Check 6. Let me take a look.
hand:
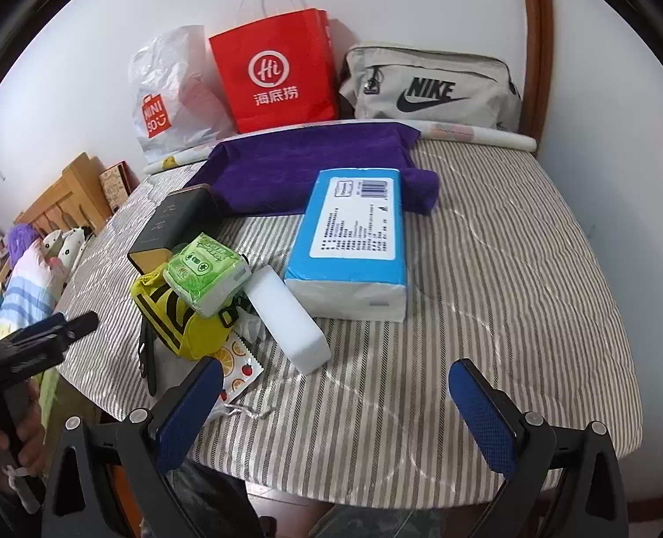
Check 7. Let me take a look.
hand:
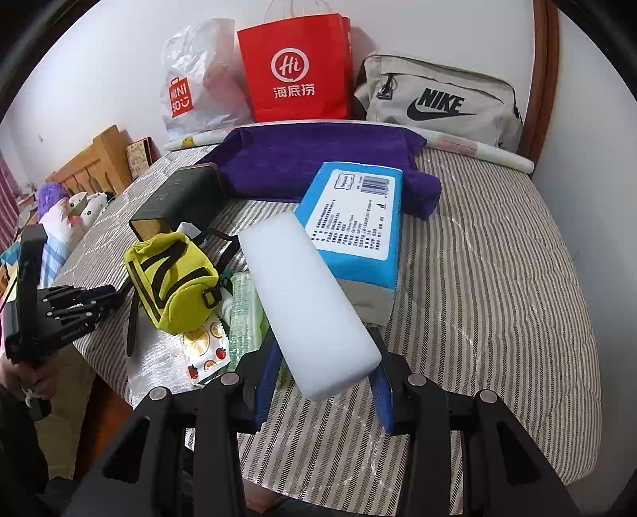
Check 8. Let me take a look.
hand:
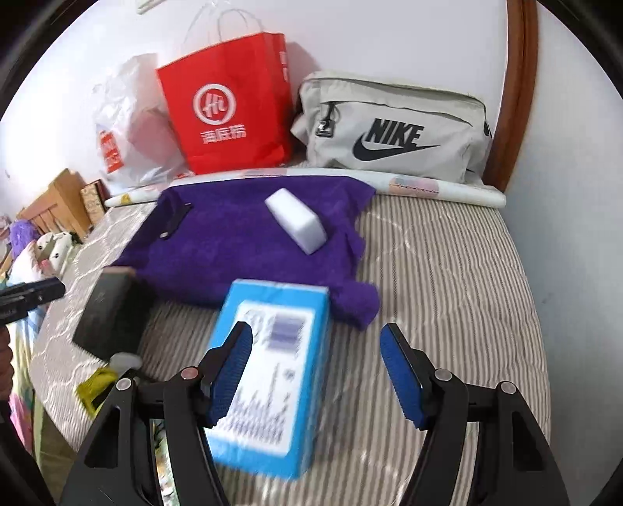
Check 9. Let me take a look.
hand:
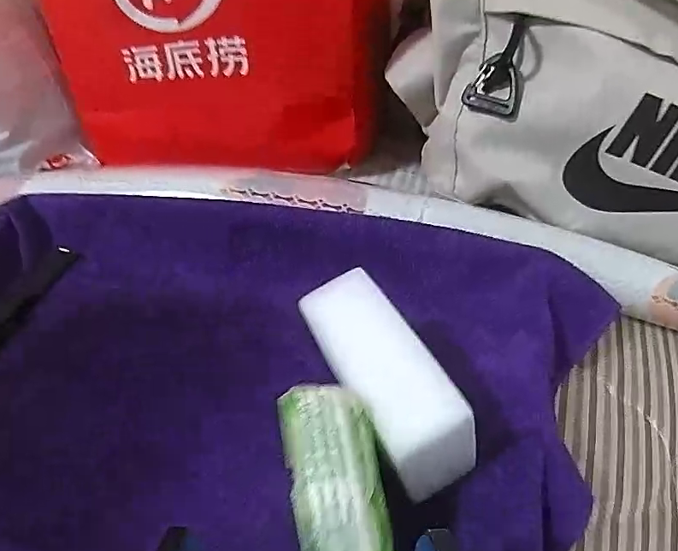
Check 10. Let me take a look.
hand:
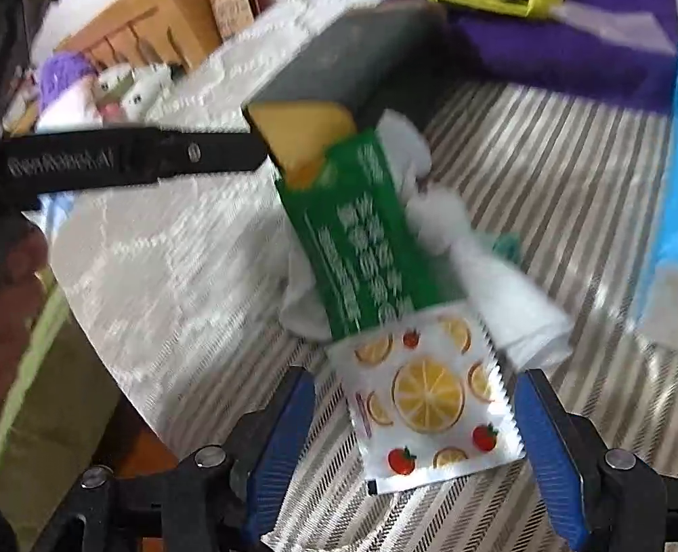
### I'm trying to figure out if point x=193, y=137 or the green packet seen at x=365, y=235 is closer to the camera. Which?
point x=193, y=137

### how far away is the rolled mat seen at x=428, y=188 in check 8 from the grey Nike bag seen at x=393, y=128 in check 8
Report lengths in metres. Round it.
0.11 metres

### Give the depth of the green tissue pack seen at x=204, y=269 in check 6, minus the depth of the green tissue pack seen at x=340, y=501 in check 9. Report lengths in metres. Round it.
0.05 metres

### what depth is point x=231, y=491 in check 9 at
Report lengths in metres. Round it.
0.19 metres

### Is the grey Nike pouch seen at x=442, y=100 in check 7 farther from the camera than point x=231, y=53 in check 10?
nope

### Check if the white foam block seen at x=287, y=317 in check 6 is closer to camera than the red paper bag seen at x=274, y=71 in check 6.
yep

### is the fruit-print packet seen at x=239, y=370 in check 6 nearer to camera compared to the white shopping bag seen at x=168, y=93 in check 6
yep

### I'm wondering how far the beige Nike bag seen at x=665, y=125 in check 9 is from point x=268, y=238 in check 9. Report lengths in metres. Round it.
0.23 metres

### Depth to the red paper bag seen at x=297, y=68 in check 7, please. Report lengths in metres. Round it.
0.38 metres

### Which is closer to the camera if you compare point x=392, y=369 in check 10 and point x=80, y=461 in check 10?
point x=392, y=369 in check 10

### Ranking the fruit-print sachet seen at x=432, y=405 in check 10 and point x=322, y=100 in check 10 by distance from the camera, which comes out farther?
point x=322, y=100 in check 10

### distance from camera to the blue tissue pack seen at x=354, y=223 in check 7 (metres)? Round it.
0.18 metres

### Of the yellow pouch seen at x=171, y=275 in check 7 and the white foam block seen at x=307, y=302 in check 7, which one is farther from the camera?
the yellow pouch

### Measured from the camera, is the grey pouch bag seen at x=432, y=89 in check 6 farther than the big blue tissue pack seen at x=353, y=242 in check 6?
yep

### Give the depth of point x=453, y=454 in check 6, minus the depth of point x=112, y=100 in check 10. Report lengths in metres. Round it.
-0.95 metres

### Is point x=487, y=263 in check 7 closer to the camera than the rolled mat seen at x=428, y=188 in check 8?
yep

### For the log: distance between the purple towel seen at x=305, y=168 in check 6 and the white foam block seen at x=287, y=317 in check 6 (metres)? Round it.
0.30 metres

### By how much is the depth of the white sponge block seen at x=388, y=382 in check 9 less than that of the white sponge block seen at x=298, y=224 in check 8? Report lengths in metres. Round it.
0.09 metres

